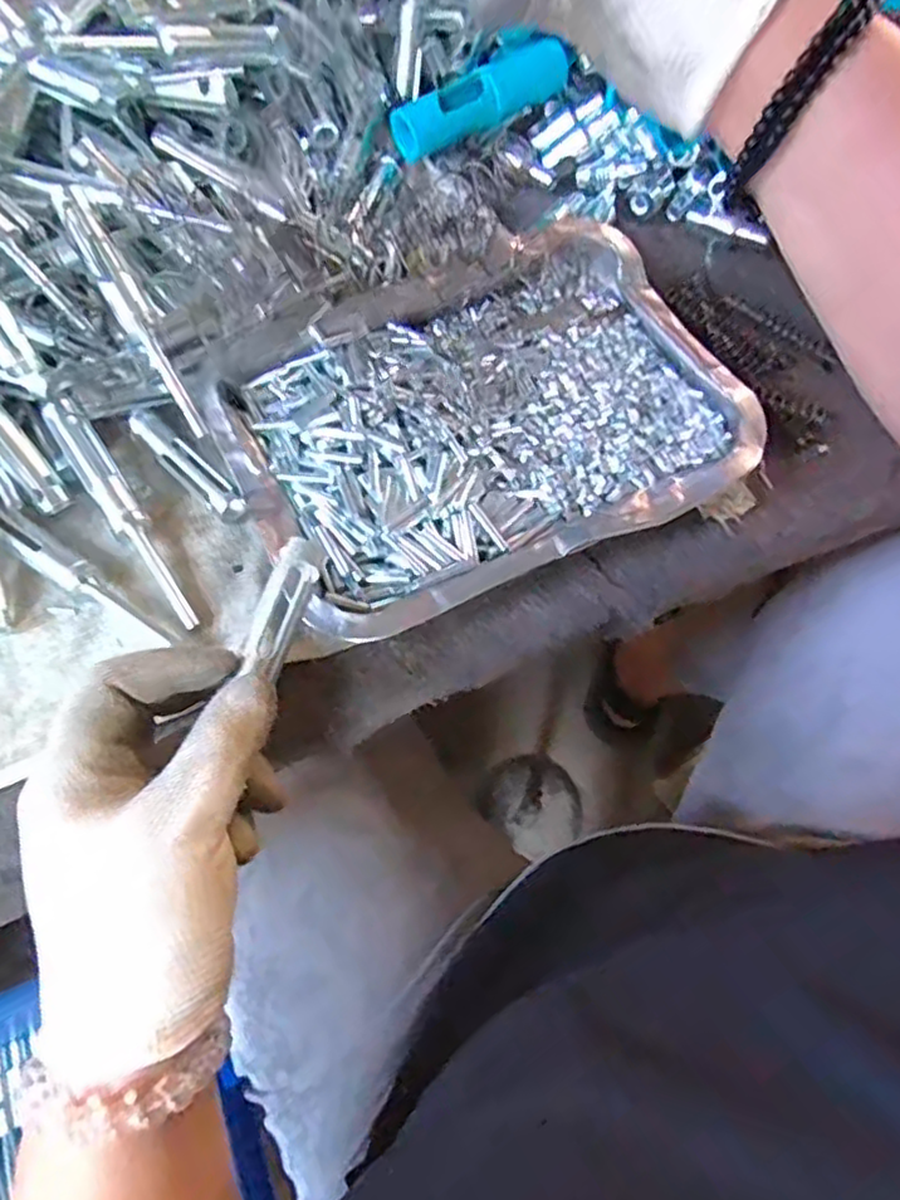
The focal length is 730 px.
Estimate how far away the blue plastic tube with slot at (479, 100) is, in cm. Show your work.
Opposite edges: (394, 145), (566, 50)
Actual span ≈ 12.7 cm
Apparent span = √((566 - 394)² + (145 - 50)²) = 196 px
Depth = focal length · actual span / apparent span = 730 · 12.7 / 196 = 47.3 cm
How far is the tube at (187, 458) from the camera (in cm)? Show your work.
Opposite edges: (131, 414), (244, 516)
Actual span ≈ 7.8 cm
Apparent span = √((244 - 131)² + (516 - 414)²) = 152 px
Depth = focal length · actual span / apparent span = 730 · 7.8 / 152 = 37.5 cm
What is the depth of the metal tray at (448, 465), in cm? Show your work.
Opposite edges: (263, 540), (732, 373)
Actual span ≈ 25.6 cm
Apparent span = √((732 - 263)² + (540 - 373)²) = 498 px
Depth = focal length · actual span / apparent span = 730 · 25.6 / 498 = 37.5 cm
